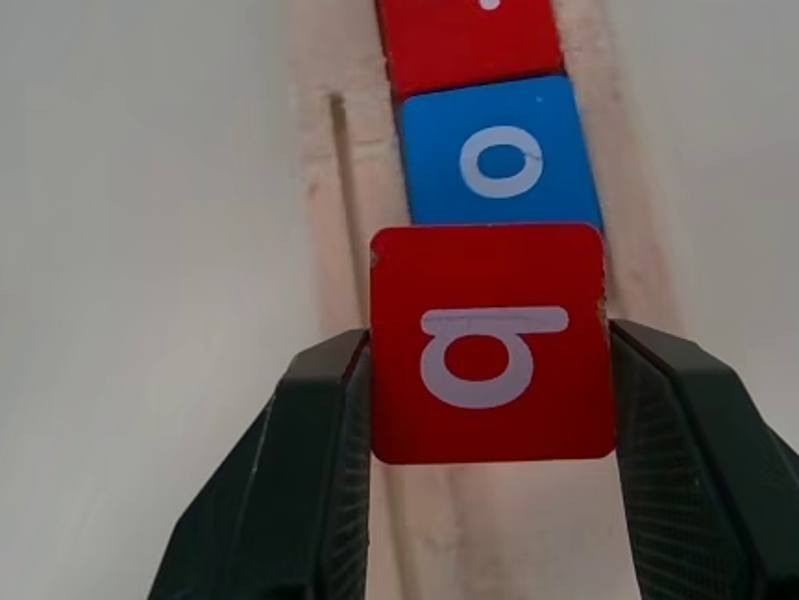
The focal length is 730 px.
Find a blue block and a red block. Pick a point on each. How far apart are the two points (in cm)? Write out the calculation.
Blue block: at (494, 154), depth: about 13.3 cm
Red block: at (487, 315), depth: about 9.7 cm
Gap in the image plane: about 2.8 cm
Depth gap = 13.3 - 9.7 = 3.6 cm
Distance = sqrt(gap in the image plane^2 + depth gap^2) = sqrt(2.8^2 + 3.6^2) = 4.6 cm
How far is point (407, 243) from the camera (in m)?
0.101
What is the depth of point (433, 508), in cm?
12.2
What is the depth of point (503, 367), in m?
0.096
